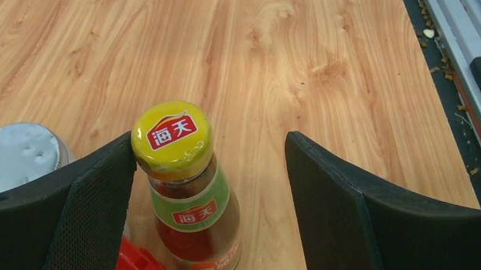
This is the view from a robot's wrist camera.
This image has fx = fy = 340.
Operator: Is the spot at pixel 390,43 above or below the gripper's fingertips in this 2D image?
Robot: above
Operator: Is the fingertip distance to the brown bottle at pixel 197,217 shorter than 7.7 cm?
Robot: yes
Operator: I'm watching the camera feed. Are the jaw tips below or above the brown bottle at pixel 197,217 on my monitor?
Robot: above
